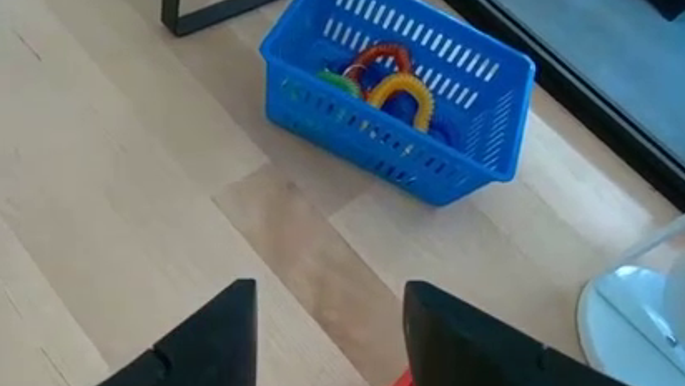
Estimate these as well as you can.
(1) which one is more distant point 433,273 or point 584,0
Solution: point 584,0
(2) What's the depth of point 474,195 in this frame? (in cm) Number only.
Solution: 36.6
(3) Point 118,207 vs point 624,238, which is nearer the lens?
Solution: point 118,207
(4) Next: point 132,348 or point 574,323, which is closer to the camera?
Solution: point 132,348
